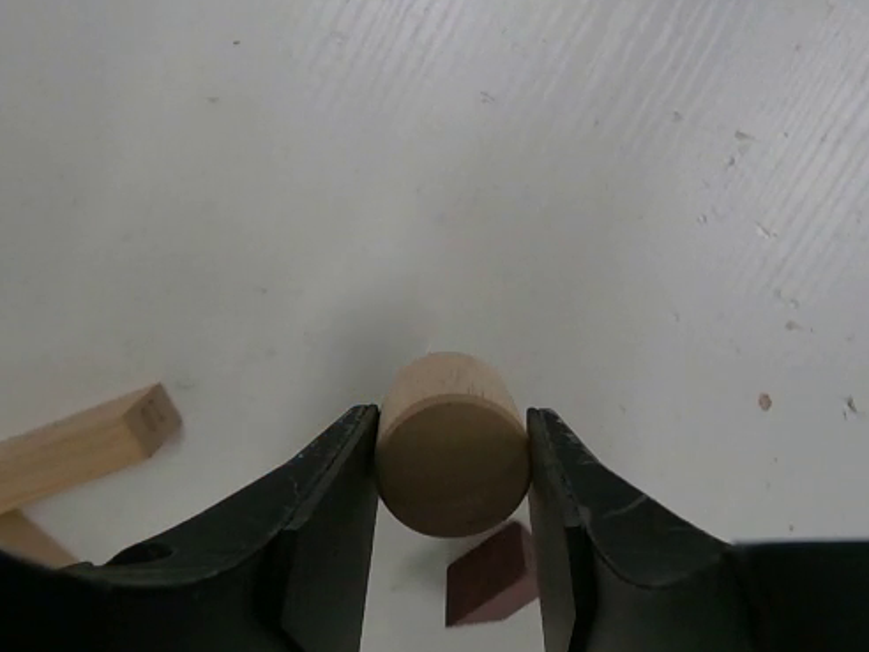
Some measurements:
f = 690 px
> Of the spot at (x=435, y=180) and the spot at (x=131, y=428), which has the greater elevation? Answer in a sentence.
Of the spot at (x=435, y=180) and the spot at (x=131, y=428), the spot at (x=131, y=428) is higher.
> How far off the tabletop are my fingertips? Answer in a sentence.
The fingertips are 0.05 meters off the tabletop.
